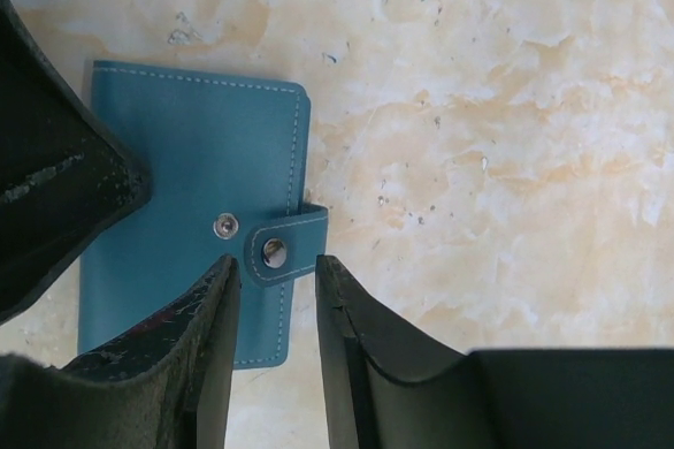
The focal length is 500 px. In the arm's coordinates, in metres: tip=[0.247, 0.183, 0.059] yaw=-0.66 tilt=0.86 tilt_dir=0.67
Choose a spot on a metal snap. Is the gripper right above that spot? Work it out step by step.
Metal snap: at (273, 251)
Spot straight below the gripper: (258, 248)
Gap right in the picture ≈ 0.005 m
Gap up in the picture ≈ -0.002 m
Picture right, in the arm's axes = (cos(yaw), sin(yaw)) = (cos(-0.66), sin(-0.66)) = (0.790, -0.613)
Picture up, in the arm's axes = (-sin(yaw), cos(yaw)) = (0.613, 0.790)
Move = gap right * picture right + gap up * picture up = 0.005 * (0.790, -0.613) + (-0.002) * (0.613, 0.790) = (0.003, -0.005) m
Goal = tip + move = (0.247, 0.183) + (0.003, -0.005) = (0.250, 0.178) m
Length of the move = sqrt(0.003^2 + (-0.005)^2) = 0.006 m
Lined up (within 0.02 m)? 0.006 < 0.02, so yes
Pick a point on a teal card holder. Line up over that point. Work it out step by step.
Teal card holder: at (212, 127)
Spot straight below the gripper: (258, 248)
Gap right in the picture ≈ -0.016 m
Gap up in the picture ≈ 0.042 m
Picture right, in the arm's axes = (cos(yaw), sin(yaw)) = (cos(-0.66), sin(-0.66)) = (0.790, -0.613)
Picture up, in the arm's axes = (-sin(yaw), cos(yaw)) = (0.613, 0.790)
Move = gap right * picture right + gap up * picture up = -0.016 * (0.790, -0.613) + 0.042 * (0.613, 0.790) = (0.013, 0.043) m
Goal = tip + move = (0.247, 0.183) + (0.013, 0.043) = (0.260, 0.226) m
Length of the move = sqrt(0.013^2 + 0.043^2) = 0.045 m
Already lined up (within 0.02 m)? 0.045 >= 0.02, so no
